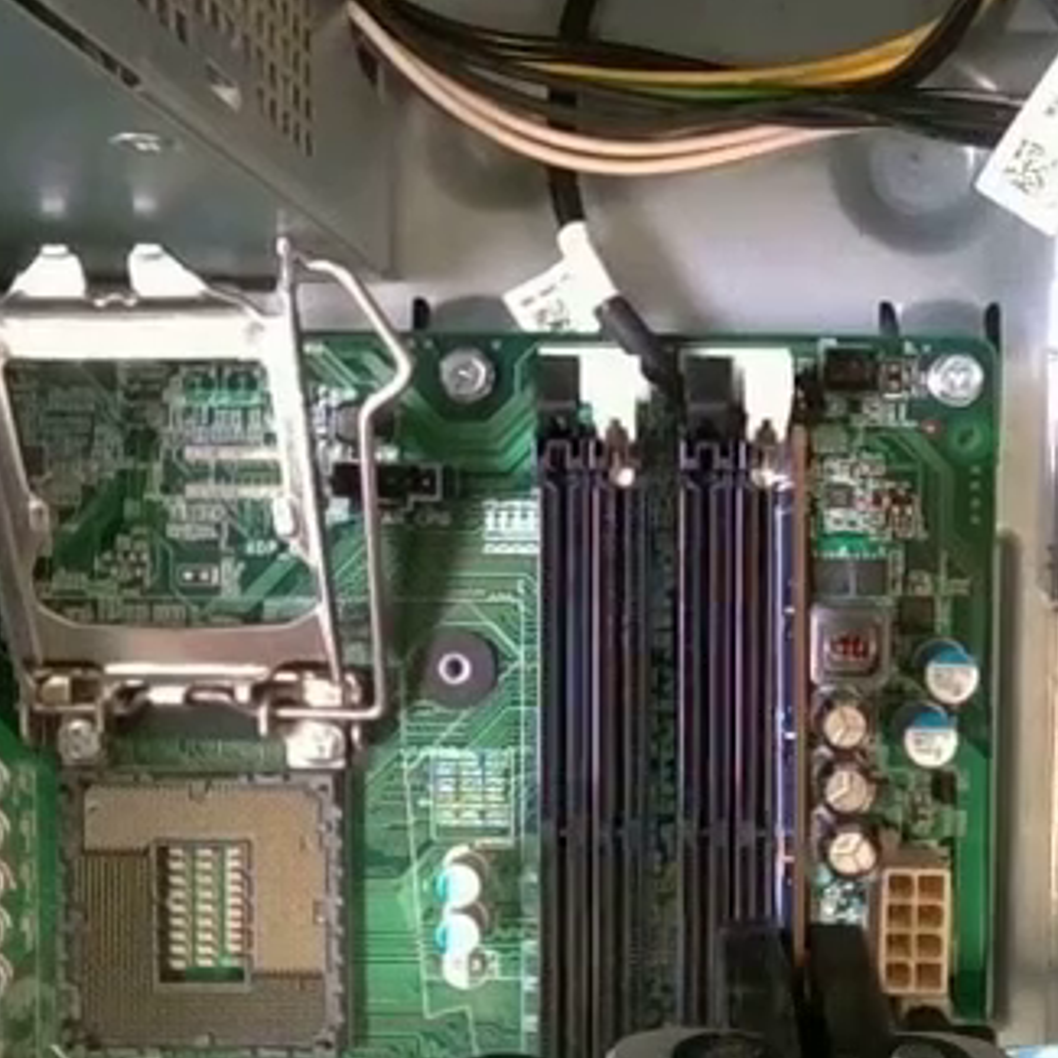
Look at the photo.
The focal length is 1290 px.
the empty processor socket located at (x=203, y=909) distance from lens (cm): 19.2
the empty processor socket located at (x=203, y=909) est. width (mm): 39
